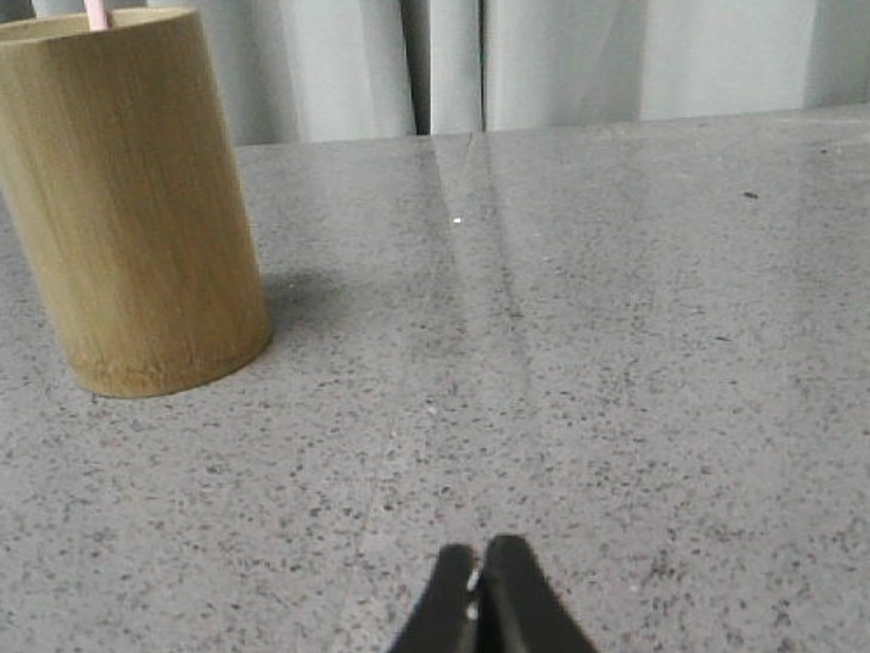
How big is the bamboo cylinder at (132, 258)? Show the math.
Real span ≈ 14.8 cm
Endpoints: (71, 16), (166, 393)
Span in the image = √((166 - 71)² + (393 - 16)²) = 389 px
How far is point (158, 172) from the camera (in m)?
0.292
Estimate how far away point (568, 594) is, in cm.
21.9
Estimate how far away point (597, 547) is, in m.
0.234
